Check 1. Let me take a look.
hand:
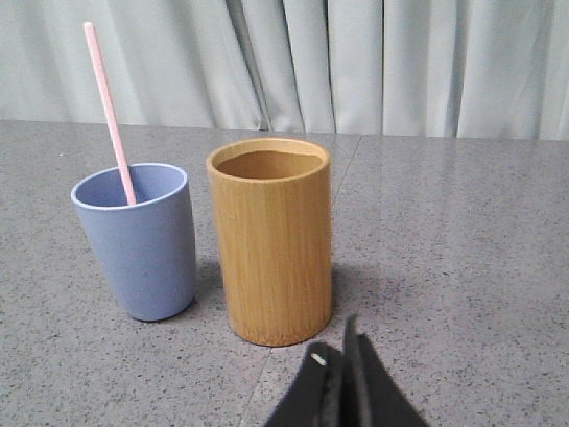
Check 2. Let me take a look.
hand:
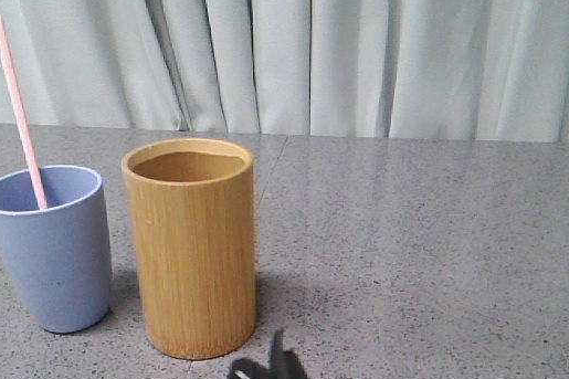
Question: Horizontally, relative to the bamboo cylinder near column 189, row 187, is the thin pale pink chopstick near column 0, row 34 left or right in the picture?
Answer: left

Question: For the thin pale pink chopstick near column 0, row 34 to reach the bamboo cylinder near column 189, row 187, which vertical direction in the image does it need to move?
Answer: down

